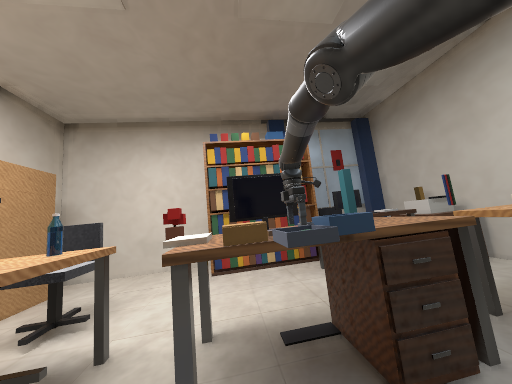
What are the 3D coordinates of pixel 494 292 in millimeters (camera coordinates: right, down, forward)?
(1687, 711, 1316)

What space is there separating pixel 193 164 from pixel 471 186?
453.1cm

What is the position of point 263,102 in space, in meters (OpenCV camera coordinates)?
(0.144, -1.720, 3.575)

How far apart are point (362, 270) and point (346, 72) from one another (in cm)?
105.7

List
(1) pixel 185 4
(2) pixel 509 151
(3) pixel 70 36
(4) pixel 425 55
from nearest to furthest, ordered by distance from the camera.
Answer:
(1) pixel 185 4 < (3) pixel 70 36 < (2) pixel 509 151 < (4) pixel 425 55

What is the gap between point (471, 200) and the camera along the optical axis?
2643 mm

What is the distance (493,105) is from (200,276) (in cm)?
395.3

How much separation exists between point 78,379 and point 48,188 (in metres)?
2.809

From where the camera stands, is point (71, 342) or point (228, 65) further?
point (228, 65)

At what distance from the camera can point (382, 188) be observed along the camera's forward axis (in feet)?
13.554

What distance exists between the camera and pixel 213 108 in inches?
141.89

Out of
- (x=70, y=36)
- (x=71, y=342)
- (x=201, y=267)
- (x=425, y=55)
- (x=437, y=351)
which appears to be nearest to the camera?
(x=437, y=351)

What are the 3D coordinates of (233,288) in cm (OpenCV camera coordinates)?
(-27.9, 119.8, 231.0)

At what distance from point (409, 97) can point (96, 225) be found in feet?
16.983

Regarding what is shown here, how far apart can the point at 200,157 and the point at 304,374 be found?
3639 mm

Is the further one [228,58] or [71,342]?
[228,58]

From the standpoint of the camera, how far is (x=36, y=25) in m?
1.897

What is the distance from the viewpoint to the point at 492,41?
2.322 m

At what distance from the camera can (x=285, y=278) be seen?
247.7cm

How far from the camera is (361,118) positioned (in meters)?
4.313

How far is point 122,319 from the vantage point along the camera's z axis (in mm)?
1802

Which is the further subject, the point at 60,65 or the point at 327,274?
the point at 60,65

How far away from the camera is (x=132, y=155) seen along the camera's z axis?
369.4cm
